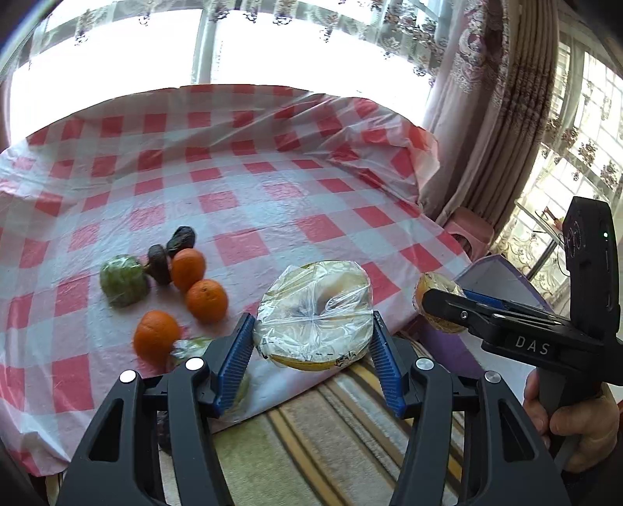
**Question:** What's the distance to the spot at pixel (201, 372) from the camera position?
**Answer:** 7 cm.

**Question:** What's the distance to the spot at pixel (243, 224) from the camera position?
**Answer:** 31 cm.

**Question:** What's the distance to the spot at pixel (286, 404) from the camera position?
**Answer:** 16 cm.

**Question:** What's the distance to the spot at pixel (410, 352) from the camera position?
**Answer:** 8 cm.

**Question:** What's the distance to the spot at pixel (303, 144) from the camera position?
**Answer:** 55 cm.

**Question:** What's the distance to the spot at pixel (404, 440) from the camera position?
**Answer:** 13 cm.

